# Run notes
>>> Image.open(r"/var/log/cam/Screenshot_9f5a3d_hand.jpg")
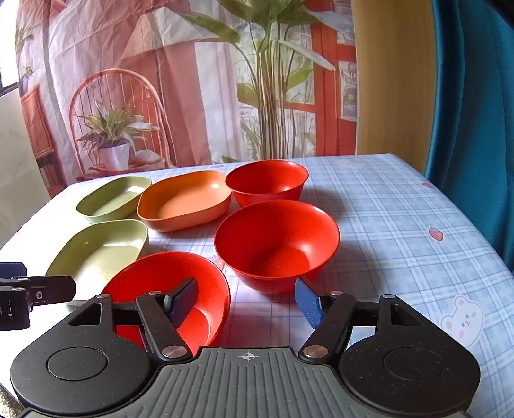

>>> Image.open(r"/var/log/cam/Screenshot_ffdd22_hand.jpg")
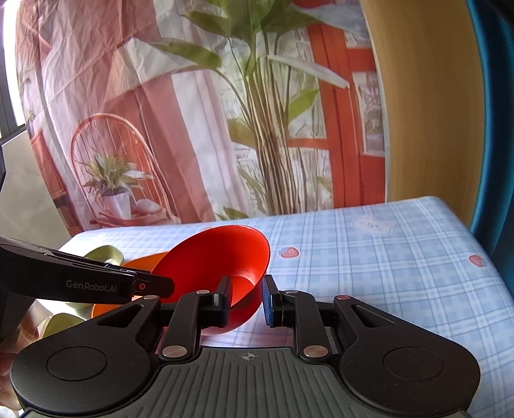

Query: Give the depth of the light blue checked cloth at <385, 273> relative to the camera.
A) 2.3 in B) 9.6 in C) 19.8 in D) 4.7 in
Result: B)
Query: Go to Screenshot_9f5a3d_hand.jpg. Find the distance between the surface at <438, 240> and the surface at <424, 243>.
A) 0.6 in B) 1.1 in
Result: B)
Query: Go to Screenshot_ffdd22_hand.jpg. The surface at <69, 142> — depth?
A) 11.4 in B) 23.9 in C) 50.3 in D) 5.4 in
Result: B)
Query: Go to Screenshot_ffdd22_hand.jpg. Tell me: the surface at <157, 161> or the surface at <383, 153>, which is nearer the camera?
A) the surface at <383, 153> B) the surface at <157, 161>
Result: A)
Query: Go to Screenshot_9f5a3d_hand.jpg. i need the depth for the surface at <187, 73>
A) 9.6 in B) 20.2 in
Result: B)
